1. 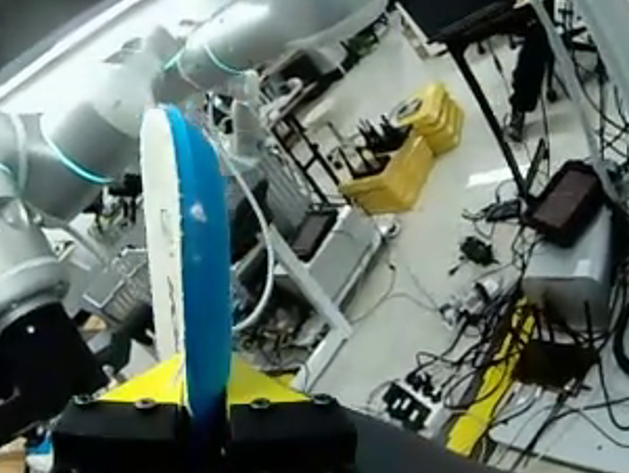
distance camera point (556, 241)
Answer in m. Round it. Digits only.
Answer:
1.0
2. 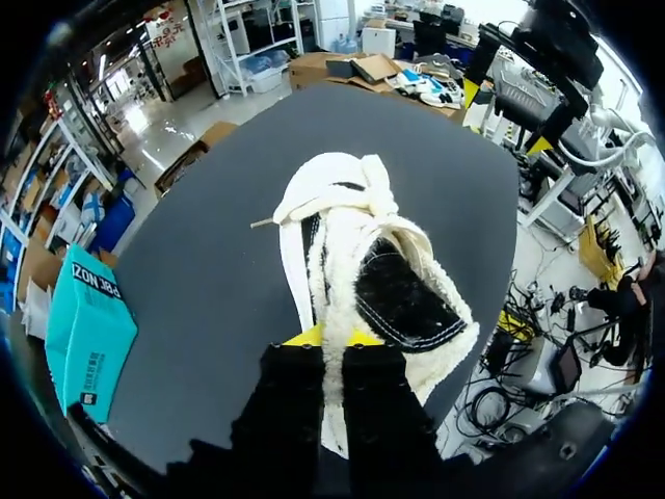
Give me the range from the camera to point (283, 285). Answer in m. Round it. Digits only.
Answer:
0.3
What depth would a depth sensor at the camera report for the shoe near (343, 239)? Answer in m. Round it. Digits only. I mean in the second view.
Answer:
0.1
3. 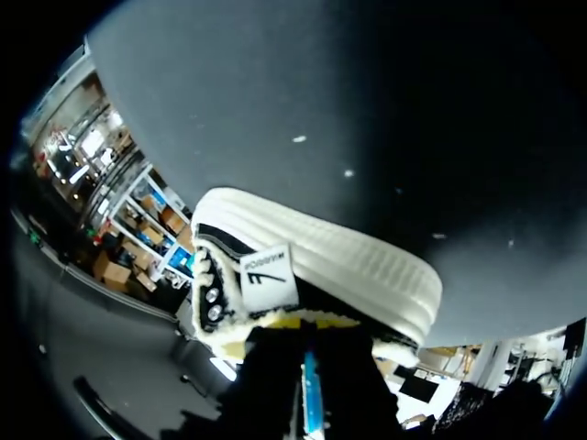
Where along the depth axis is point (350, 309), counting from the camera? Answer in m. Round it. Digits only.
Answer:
0.1
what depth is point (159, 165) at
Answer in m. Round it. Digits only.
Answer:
0.3
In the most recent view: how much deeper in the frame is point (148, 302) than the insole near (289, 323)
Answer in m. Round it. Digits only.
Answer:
2.8
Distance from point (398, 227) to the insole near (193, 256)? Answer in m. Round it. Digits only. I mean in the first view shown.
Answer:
2.2
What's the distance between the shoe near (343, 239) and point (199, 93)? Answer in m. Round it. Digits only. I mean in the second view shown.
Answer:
4.4
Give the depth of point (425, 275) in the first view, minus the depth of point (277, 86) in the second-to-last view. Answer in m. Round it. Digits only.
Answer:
-0.5
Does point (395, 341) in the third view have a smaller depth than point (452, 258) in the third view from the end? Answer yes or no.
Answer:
yes
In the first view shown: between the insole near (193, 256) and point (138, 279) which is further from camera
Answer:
point (138, 279)
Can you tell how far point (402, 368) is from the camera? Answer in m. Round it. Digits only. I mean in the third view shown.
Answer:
2.3
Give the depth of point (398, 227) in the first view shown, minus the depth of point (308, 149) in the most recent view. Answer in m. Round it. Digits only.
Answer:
2.1
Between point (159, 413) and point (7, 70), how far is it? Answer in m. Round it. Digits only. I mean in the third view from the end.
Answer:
4.7
